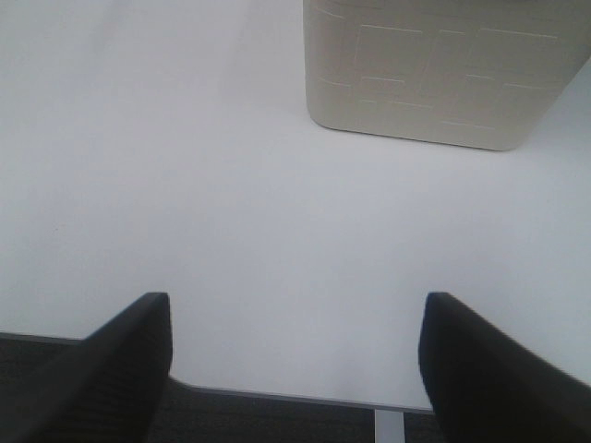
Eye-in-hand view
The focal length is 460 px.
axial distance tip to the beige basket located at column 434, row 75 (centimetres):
25.4
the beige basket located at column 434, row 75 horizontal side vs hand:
right
